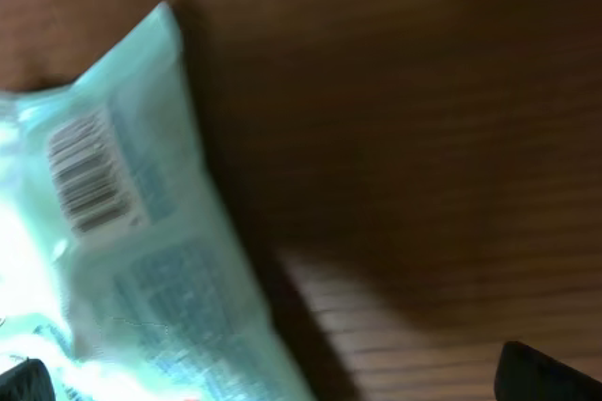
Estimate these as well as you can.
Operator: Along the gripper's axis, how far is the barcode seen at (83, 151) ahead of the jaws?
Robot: 1.7 cm in the pointing direction.
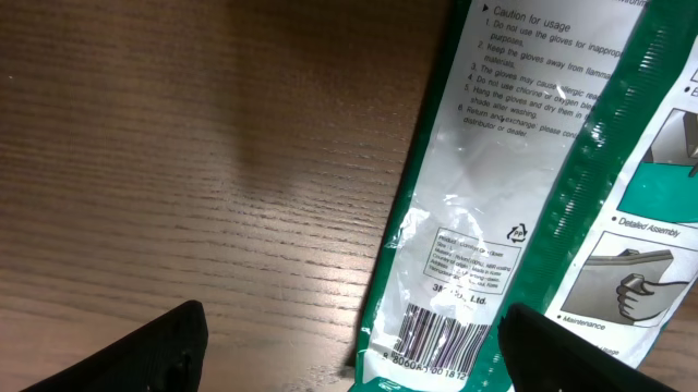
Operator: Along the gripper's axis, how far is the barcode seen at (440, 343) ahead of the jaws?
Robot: 4.2 cm in the pointing direction.
